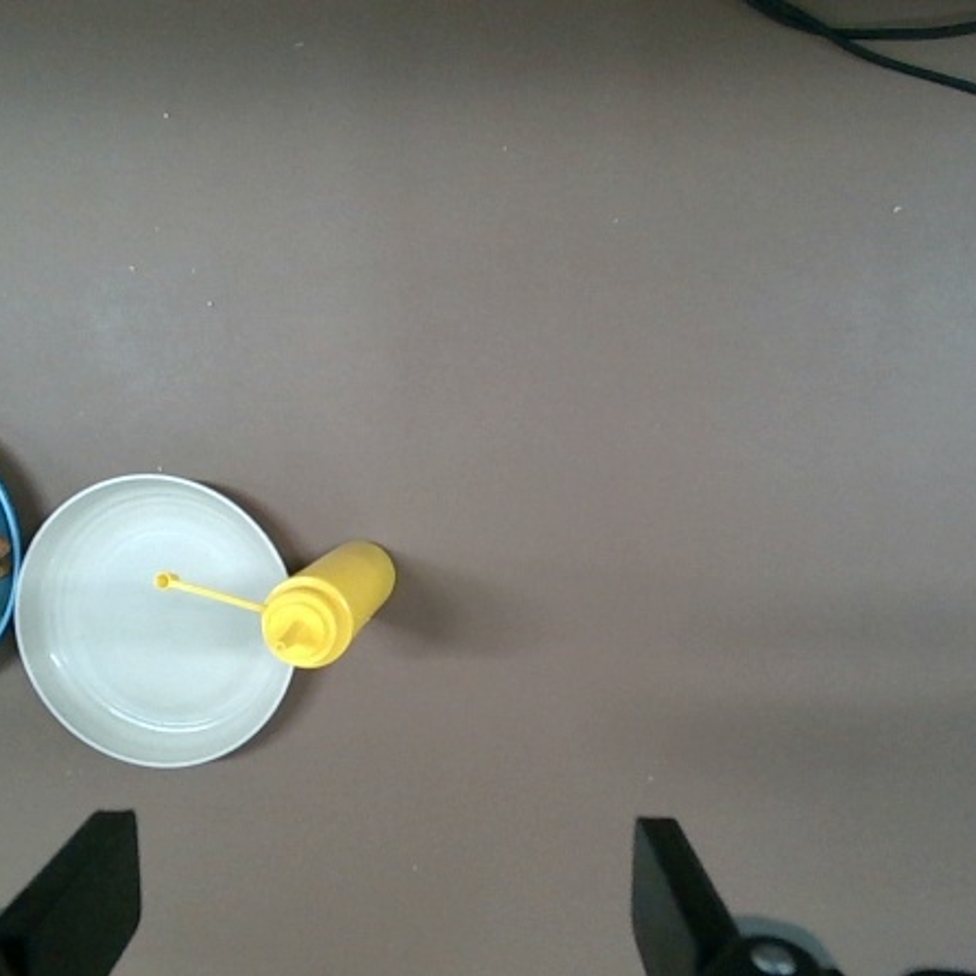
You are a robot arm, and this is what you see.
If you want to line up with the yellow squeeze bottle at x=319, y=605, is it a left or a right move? left
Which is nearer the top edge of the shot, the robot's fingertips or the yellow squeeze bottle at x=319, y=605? the yellow squeeze bottle at x=319, y=605
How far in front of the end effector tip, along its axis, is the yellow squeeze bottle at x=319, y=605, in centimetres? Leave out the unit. 25.5
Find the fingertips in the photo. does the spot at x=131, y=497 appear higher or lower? higher
